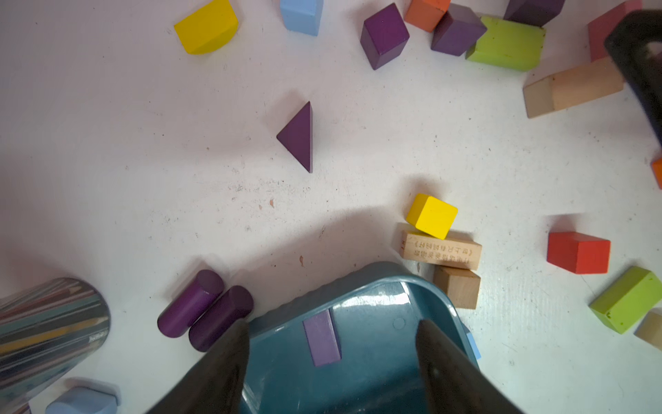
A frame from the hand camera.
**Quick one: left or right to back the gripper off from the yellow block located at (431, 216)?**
left

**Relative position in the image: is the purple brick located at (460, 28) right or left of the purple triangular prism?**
right

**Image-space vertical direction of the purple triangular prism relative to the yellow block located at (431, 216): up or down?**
up

